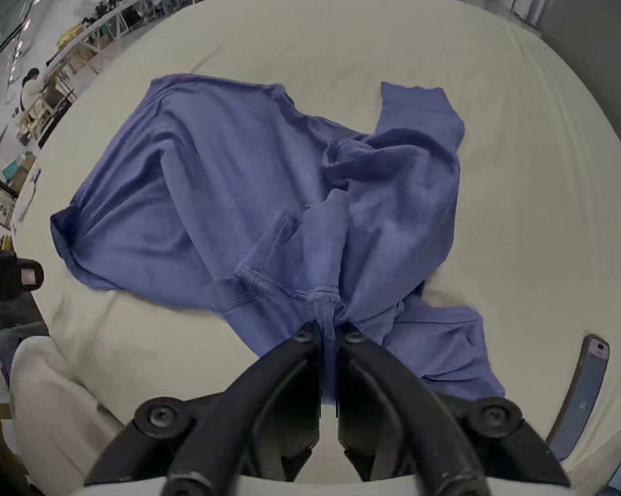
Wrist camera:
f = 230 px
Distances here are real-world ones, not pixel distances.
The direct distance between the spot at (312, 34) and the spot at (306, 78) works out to 17 cm.
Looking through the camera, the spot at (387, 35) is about 28 cm away.
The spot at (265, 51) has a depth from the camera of 29 cm.
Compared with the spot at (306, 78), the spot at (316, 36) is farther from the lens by 4 cm.
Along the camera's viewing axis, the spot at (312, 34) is 30 cm out.
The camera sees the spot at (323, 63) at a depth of 26 cm.
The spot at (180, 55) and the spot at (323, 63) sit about 38 cm from each other.
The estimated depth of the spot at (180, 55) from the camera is 35 cm.
